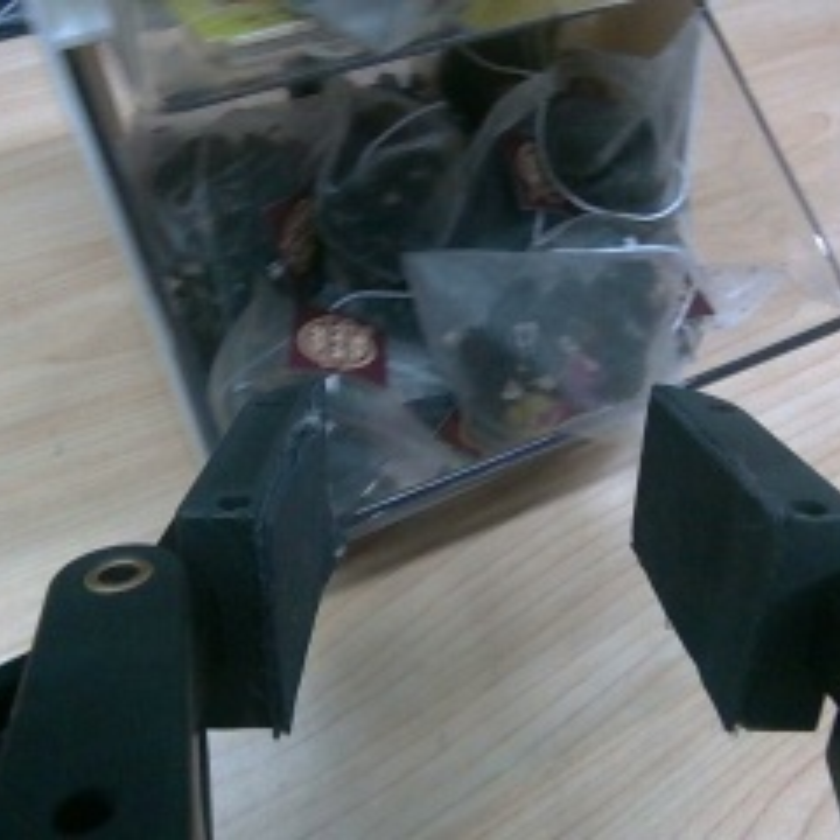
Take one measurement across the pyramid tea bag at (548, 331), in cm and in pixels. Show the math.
Physical span ≈ 3.5 cm
Endpoints: (547, 251), (550, 430)
Span in pixels = √((550 - 547)² + (430 - 251)²) = 179 px
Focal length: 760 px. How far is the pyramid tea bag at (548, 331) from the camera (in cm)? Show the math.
Depth = focal length · physical span / span in pixels = 760 · 3.5 / 179 = 14.9 cm
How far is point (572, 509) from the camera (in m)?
0.215
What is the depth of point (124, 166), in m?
0.126
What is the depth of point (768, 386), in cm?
24.7
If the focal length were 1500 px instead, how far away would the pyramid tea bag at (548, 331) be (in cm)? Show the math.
Depth = focal length · physical span / span in pixels = 1500 · 3.5 / 179 = 29.3 cm
